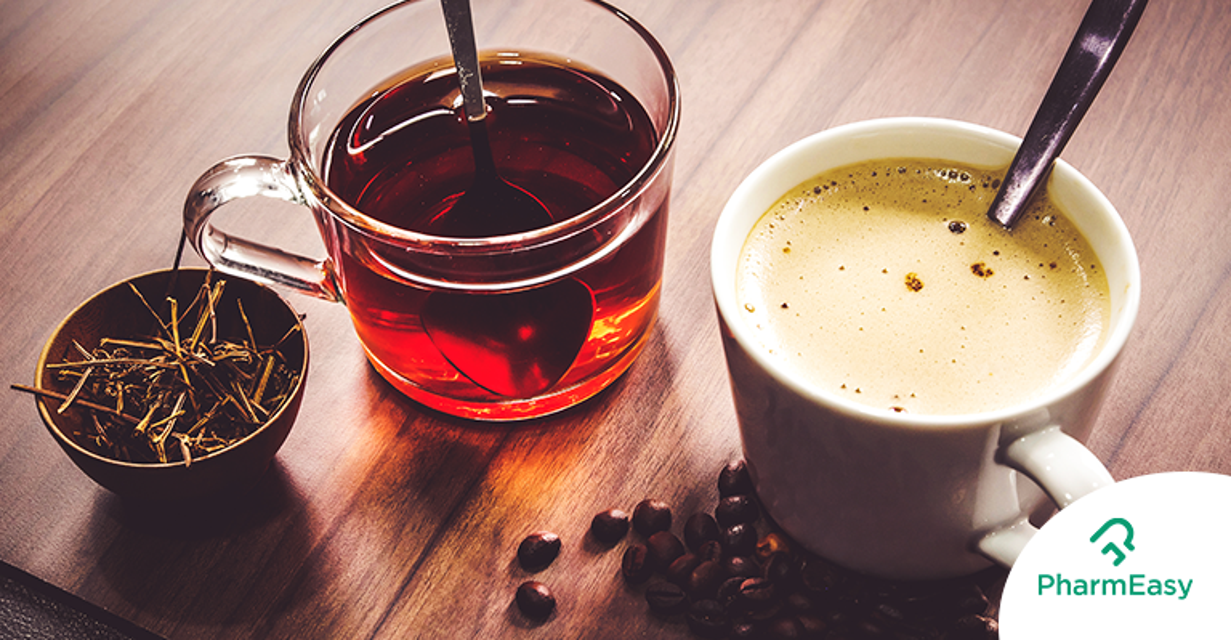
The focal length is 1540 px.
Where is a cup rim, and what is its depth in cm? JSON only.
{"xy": [861, 409], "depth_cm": 29.2}
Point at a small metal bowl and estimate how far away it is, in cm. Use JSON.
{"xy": [125, 323], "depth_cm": 37.1}
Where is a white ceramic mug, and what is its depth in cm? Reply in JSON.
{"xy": [909, 456], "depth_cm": 29.7}
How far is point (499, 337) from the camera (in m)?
0.35
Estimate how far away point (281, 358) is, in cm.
36.7
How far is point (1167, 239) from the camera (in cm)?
39.5
